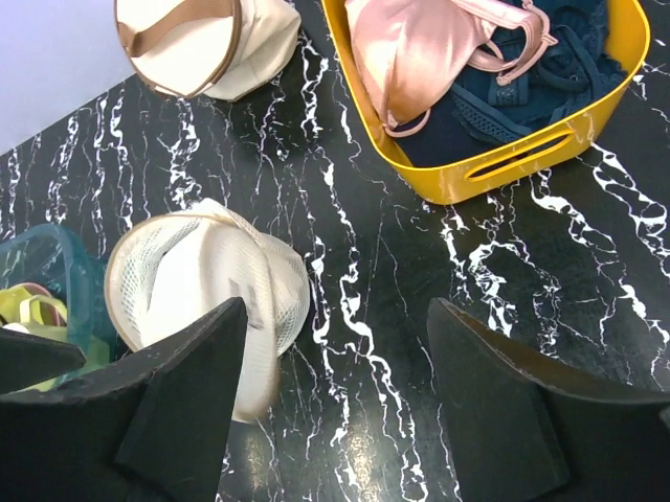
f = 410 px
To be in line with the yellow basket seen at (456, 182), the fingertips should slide 4.0 inches right.
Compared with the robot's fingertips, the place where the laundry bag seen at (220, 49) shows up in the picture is higher.
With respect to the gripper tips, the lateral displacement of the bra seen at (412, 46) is 2.7 inches right.
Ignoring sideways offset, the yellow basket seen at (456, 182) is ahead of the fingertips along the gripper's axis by 7.4 inches.
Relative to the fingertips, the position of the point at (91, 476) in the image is lower.
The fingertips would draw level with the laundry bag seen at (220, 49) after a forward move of 14.9 inches.
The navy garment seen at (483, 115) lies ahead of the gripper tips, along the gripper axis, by 10.0 inches.
